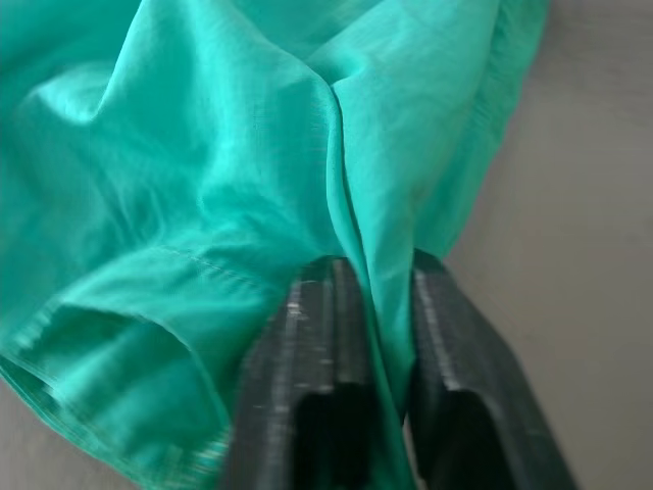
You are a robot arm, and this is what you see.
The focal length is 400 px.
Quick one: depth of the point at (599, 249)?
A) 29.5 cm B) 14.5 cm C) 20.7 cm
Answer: B
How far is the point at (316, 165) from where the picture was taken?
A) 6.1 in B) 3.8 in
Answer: B
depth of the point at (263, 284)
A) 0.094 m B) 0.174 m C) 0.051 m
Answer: A
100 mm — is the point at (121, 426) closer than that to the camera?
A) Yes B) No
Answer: A
